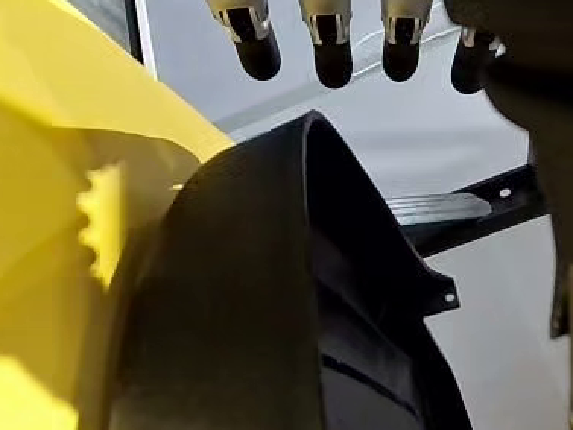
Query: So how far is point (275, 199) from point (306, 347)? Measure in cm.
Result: The 3D distance between point (275, 199) and point (306, 347) comes to 3.6 cm.
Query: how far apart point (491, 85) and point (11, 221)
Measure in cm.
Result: As the crow flies, point (491, 85) to point (11, 221) is 9.8 cm.
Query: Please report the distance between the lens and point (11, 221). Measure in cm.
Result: Seen from the camera, point (11, 221) lies at a depth of 10.8 cm.
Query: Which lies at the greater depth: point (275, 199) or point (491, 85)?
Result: Given point (275, 199) and point (491, 85), the farther one from the lens is point (275, 199).
